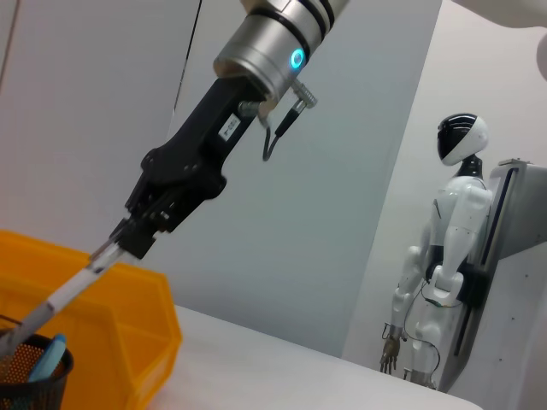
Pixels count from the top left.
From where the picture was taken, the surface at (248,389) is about 602 mm away.
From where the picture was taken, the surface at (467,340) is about 1858 mm away.
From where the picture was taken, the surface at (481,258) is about 1877 mm away.
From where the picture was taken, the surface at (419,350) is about 1825 mm away.
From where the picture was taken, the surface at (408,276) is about 2170 mm away.
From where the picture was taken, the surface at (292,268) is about 874 mm away.
